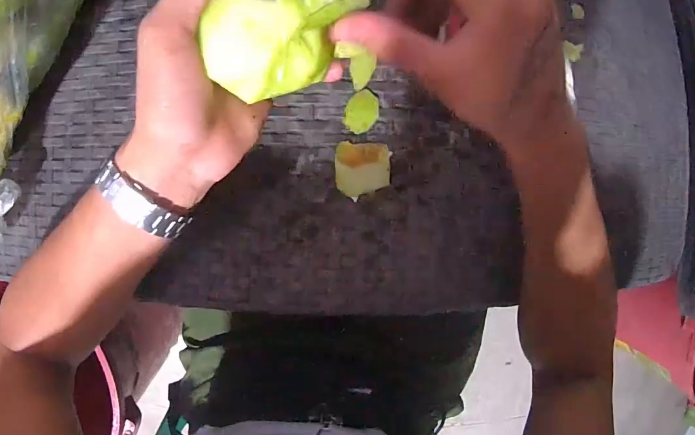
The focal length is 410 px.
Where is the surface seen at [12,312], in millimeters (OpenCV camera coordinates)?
(-237, 80, 214)

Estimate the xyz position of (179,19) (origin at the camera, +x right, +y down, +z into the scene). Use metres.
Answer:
(-0.075, -0.093, 0.161)

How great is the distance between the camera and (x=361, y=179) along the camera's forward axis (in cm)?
29.7

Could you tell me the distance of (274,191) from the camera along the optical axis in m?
0.294

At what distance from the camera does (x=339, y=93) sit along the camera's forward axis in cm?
29.1

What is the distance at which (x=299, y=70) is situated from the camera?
0.617 ft

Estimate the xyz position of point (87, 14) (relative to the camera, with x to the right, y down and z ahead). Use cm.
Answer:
(-21.3, -17.4, 25.9)

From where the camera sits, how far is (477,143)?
305mm

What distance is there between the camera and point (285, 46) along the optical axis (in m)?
0.176

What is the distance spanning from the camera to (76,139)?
0.269 metres

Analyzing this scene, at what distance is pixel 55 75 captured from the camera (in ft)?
0.852

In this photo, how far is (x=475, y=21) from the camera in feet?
0.579

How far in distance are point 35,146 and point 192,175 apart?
0.185 meters

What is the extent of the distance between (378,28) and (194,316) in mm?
423
